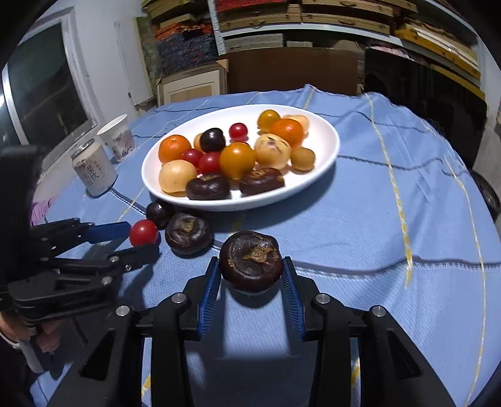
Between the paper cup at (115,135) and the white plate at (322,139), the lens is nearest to the white plate.
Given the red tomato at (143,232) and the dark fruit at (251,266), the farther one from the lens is the red tomato.
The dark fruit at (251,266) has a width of 0.037 meters.
